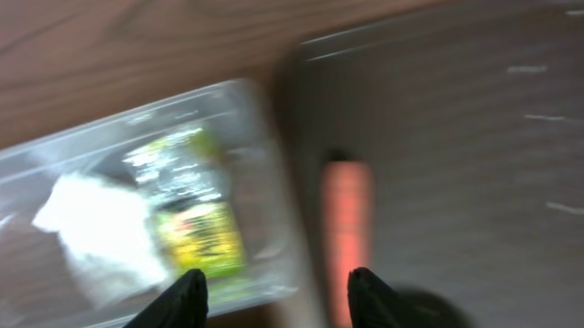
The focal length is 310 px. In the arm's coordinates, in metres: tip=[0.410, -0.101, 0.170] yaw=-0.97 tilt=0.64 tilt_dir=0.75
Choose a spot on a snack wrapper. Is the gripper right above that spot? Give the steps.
Snack wrapper: pixel (193, 205)
Where the gripper would land: (298, 248)
Gap right in the image ≈ -0.079 m
Gap up in the image ≈ 0.033 m
Image right, in the arm's axes = (cos(yaw), sin(yaw)) = (cos(-0.97), sin(-0.97)) = (0.565, -0.825)
Image up, in the arm's axes = (-sin(yaw), cos(yaw)) = (0.825, 0.565)
Move = gap right × image right + gap up × image up = -0.079 × (0.565, -0.825) + 0.033 × (0.825, 0.565) = (-0.017, 0.084) m
Goal = tip + move = (0.410, -0.101) + (-0.017, 0.084) = (0.393, -0.017) m
Length of the move = √((-0.017)² + 0.084²) = 0.086 m
Lined up (within 0.02 m)? 0.086 ≥ 0.02, so no
